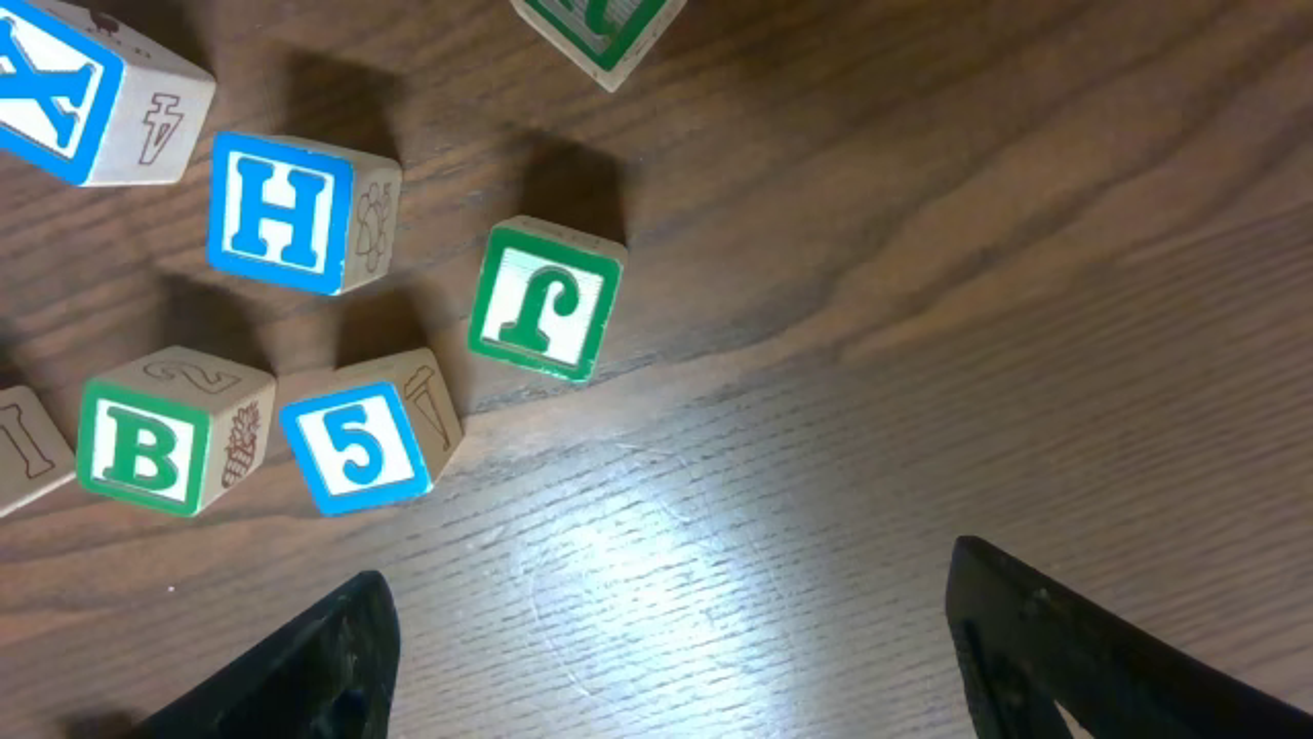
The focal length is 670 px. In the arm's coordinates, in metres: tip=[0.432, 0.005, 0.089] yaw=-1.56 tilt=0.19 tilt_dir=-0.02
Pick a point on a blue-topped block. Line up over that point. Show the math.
Blue-topped block: at (302, 198)
Going straight down, the gripper lands at: (649, 408)
Error right in the picture ≈ -0.075 m
Error up in the picture ≈ 0.057 m
Picture right, in the arm's axes = (cos(yaw), sin(yaw)) = (cos(-1.56), sin(-1.56)) = (0.011, -1.000)
Picture up, in the arm's axes = (-sin(yaw), cos(yaw)) = (1.000, 0.011)
Move = error right · picture right + error up · picture up = -0.075 · (0.011, -1.000) + 0.057 · (1.000, 0.011) = (0.056, 0.076) m
New position = tip + move = (0.432, 0.005) + (0.056, 0.076) = (0.488, 0.081) m
Distance to move = √(0.056² + 0.076²) = 0.094 m
Lined up already (within 0.02 m)? 0.094 ≥ 0.02, so no
